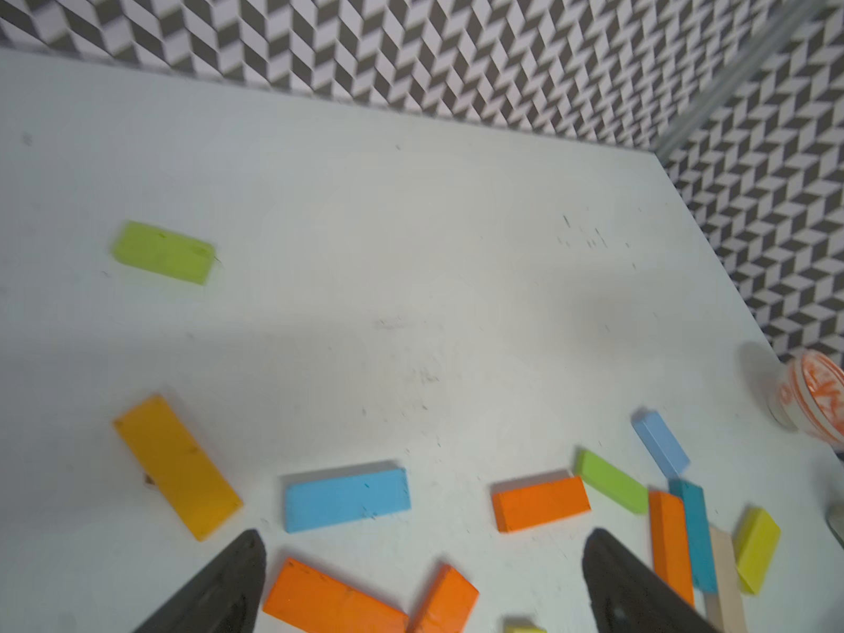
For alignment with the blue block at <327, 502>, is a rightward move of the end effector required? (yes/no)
no

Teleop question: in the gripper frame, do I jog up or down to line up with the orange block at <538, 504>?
It's down.

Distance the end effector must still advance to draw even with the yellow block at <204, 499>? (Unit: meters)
Around 0.095 m to go.

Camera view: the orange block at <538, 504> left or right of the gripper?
Going by the photo, right.

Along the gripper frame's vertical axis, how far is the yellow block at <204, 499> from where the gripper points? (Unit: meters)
It's 0.100 m down in the gripper's frame.

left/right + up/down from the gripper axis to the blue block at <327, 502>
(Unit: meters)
You'd move 0.057 m left and 0.119 m down.

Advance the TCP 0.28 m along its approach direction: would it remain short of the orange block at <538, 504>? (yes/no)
no

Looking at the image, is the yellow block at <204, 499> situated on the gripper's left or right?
Hmm, left.

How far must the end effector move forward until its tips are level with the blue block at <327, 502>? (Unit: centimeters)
10.9 cm or so.

